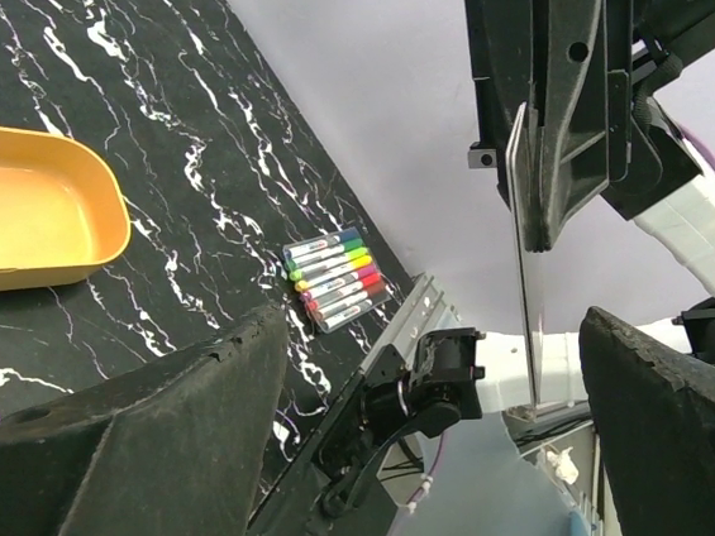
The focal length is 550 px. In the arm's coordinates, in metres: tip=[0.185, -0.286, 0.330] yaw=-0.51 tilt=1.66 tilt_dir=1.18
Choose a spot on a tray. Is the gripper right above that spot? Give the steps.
Tray: pixel (25, 204)
Spot straight below the gripper: left of the picture
Offset right in the picture ≈ -0.075 m, ignoring height (the point only appears right of the landing spot because of the viewpoint)
Offset up in the picture ≈ 0.206 m
Picture right, in the arm's axes = (cos(yaw), sin(yaw)) = (cos(-0.51), sin(-0.51)) = (0.873, -0.488)
Picture up, in the arm's axes = (-sin(yaw), cos(yaw)) = (0.488, 0.873)
Move = offset right · picture right + offset up · picture up = -0.075 · (0.873, -0.488) + 0.206 · (0.488, 0.873) = (0.035, 0.216) m
Target = tip + move = (0.185, -0.286) + (0.035, 0.216) = (0.220, -0.070) m
Length of the move = √(0.035² + 0.216²) = 0.219 m
Lined up (within 0.02 m)? 0.219 ≥ 0.02, so no
